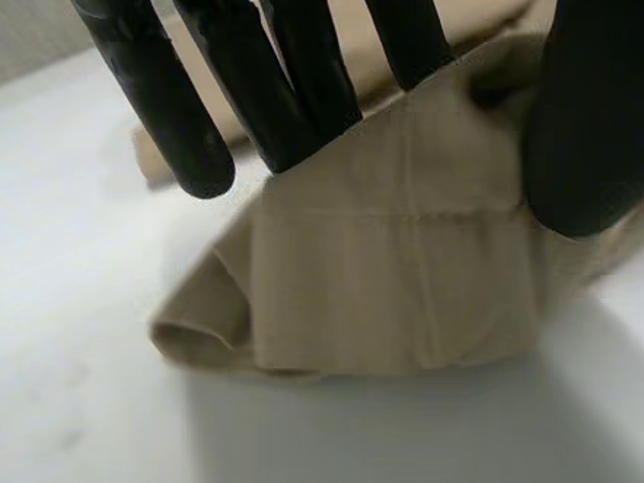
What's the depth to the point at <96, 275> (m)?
approx. 0.219 meters
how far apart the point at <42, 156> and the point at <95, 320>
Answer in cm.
approx. 21.6 centimeters
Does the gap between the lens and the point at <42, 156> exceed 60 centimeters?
no
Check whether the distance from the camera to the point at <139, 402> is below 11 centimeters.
no
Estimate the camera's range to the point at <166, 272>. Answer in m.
approx. 0.203 meters
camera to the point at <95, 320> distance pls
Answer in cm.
approx. 19.5 centimeters
